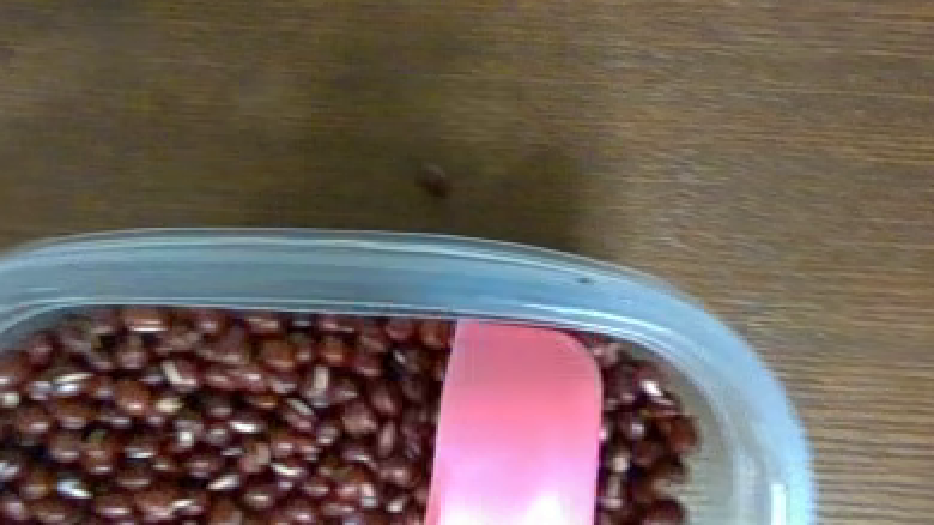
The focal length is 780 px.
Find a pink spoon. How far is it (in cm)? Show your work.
Position in the image: (518, 437)
Edge pixels: (437, 450), (596, 476)
Apparent span = sqrt((596 - 437)**2 + (476 - 450)**2) = 161 px
Real span ~ 2.5 cm
Distance from the camera = focal length * real span / apparent span = 780 * 2.5 / 161 = 12.1 cm
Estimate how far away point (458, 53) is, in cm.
18.5
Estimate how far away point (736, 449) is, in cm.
13.3
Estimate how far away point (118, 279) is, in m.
0.122
